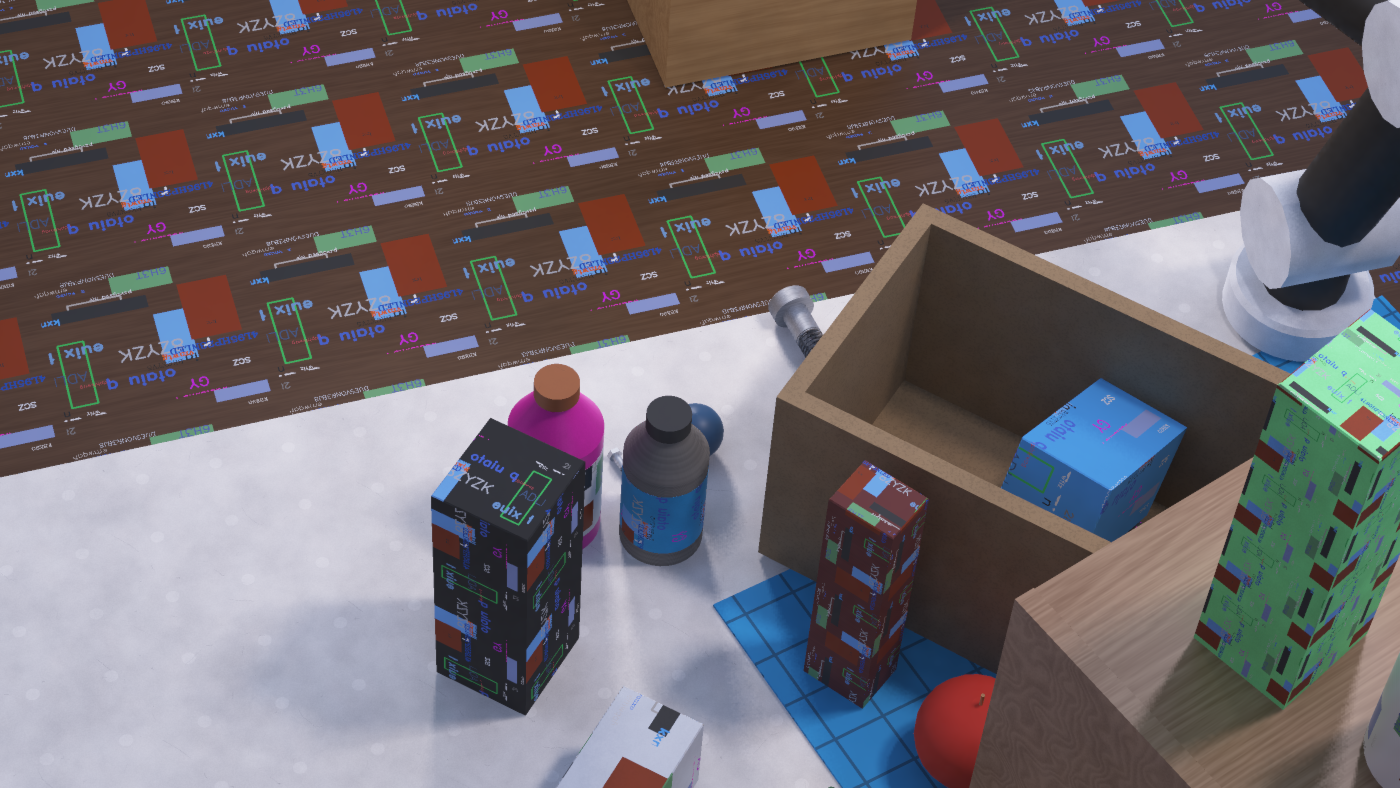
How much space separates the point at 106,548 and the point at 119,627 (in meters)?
0.066

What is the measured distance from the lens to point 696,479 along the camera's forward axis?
1.902 metres

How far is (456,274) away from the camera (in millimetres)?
2944

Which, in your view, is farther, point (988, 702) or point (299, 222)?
point (299, 222)

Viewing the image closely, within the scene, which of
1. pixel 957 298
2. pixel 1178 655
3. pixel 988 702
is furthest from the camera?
pixel 957 298

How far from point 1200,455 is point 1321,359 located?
588 mm

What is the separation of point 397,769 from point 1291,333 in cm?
71.9

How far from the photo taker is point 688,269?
9.727ft

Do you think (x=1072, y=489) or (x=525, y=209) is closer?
(x=1072, y=489)

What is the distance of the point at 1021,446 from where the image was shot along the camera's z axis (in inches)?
73.18

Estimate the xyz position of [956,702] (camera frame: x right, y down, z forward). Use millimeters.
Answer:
(162, 195, 1824)

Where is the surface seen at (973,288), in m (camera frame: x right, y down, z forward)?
(0.186, -0.072, 1.963)

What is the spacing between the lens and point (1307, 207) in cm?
200.9

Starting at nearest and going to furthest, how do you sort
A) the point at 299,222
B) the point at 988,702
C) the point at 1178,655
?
the point at 1178,655 < the point at 988,702 < the point at 299,222

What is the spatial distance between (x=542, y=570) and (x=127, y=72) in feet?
4.864

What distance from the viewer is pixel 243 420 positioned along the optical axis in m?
2.812

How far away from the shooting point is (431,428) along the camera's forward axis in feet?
6.654

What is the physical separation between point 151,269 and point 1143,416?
4.331 feet

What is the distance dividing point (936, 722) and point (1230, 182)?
1.395 metres

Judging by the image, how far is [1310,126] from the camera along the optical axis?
10.308ft

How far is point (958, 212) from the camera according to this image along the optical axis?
3.034m

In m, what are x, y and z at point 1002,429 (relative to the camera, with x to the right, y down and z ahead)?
(0.214, 0.025, 2.048)

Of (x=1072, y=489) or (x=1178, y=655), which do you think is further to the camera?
(x=1072, y=489)
